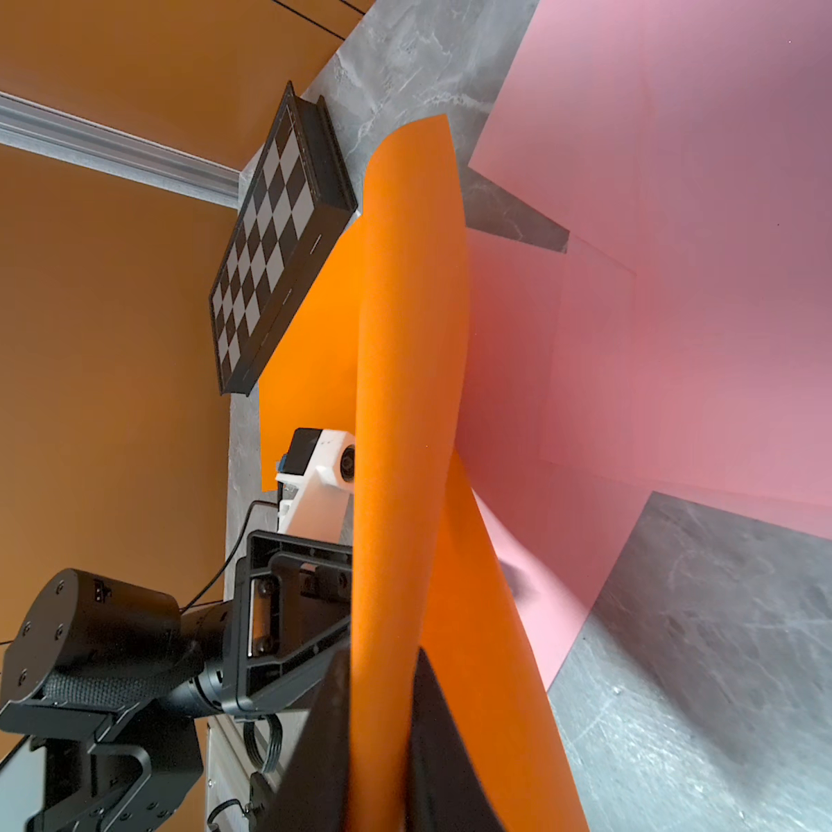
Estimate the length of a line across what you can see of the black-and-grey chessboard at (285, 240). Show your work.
Real size ≈ 31.9 cm
Opposite edges: (231, 391), (329, 122)
Size in the image = √((329 - 231)² + (391 - 122)²) = 286 px
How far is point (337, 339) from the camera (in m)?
0.448
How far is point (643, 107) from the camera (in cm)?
21.9
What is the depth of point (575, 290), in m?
0.243
